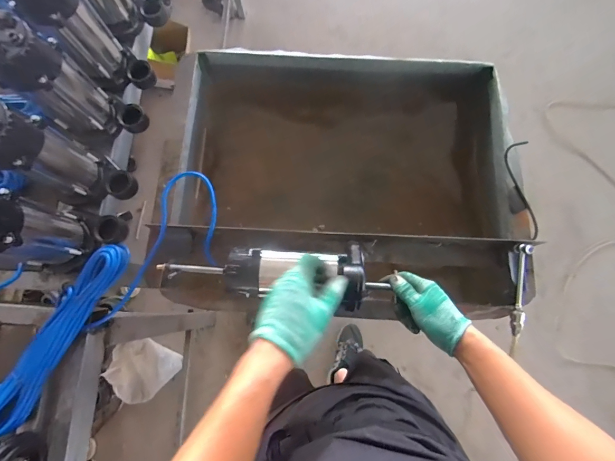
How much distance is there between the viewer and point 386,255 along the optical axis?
0.612 metres

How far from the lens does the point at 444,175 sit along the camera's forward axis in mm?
790

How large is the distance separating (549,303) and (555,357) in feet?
0.778

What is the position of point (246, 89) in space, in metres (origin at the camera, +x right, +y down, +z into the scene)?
(-0.153, -0.355, 0.774)

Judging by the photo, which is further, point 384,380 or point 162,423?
point 162,423

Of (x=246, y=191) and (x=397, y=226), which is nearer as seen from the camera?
(x=397, y=226)

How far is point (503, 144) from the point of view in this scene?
65.6 cm

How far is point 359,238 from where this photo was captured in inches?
24.05

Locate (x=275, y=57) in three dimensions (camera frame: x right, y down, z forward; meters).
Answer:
(-0.076, -0.415, 0.737)

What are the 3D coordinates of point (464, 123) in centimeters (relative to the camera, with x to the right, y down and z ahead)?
(41.4, -28.2, 80.9)

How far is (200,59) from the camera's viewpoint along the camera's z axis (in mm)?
724

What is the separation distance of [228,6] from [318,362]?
174.2 cm

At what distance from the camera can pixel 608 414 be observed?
124.0 centimetres

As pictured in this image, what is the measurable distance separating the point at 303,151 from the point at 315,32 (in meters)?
1.033

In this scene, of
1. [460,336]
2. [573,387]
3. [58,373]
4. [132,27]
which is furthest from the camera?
[573,387]

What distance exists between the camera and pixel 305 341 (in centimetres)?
35.1

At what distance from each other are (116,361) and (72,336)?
0.695 m

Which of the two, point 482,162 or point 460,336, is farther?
point 482,162

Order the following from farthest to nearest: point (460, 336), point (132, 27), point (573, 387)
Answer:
point (573, 387) → point (132, 27) → point (460, 336)

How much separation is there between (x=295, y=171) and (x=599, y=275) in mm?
1372

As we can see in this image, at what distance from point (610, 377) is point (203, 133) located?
1.782 metres

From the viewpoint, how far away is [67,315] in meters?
0.549

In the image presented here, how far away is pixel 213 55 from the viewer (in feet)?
2.382
